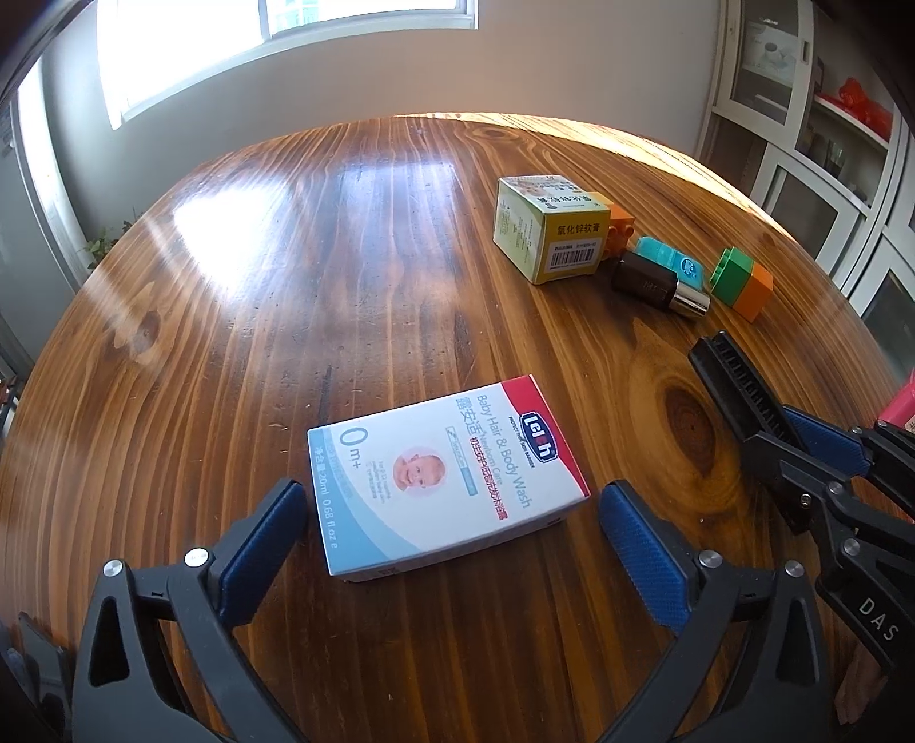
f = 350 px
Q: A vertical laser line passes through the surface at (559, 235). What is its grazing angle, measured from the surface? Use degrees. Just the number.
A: 6
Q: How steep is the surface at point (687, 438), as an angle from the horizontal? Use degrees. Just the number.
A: 0
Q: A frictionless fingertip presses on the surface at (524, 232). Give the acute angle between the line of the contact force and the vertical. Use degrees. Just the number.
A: 90
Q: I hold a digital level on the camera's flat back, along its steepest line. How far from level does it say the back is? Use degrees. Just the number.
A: 38
